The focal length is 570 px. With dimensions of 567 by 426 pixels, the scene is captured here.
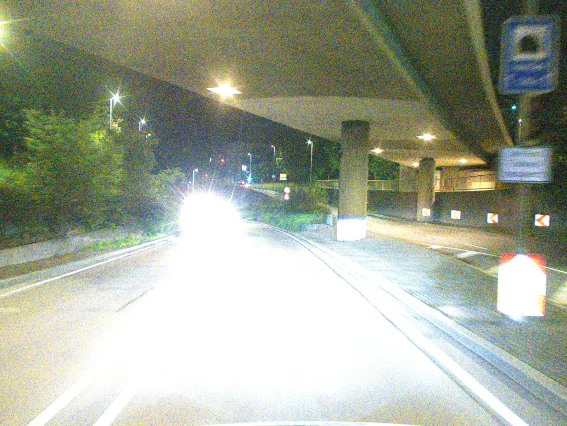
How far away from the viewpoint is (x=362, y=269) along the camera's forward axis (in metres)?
14.4

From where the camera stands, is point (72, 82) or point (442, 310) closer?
point (442, 310)

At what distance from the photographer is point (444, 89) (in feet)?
73.5

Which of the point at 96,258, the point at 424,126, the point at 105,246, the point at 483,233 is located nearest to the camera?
the point at 96,258

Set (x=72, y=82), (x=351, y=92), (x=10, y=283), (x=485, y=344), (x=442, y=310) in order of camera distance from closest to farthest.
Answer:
(x=485, y=344) → (x=442, y=310) → (x=10, y=283) → (x=351, y=92) → (x=72, y=82)

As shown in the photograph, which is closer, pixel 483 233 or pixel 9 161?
pixel 483 233

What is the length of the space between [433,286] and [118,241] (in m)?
15.9

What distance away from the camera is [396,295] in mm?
10602

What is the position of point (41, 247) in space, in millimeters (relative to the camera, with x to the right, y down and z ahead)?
(-6642, 908, 15813)

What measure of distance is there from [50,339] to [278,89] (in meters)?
14.2

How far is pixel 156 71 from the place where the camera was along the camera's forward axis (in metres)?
17.8

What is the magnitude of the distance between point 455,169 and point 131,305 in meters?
47.7

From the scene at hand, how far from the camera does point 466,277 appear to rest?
1216 cm

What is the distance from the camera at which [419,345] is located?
22.0 feet

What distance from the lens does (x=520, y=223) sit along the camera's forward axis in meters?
32.5

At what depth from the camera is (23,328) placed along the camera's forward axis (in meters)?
7.67

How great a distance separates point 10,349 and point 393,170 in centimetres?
6352

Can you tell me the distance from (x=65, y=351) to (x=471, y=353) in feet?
14.7

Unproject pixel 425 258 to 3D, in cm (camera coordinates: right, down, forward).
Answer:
(410, 125, 1647)

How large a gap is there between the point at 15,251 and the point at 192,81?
7.85m

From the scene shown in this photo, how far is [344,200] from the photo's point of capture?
26.8 metres

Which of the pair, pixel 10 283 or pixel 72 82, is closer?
pixel 10 283

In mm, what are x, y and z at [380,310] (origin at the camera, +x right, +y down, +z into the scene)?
(1556, 1483, 9161)
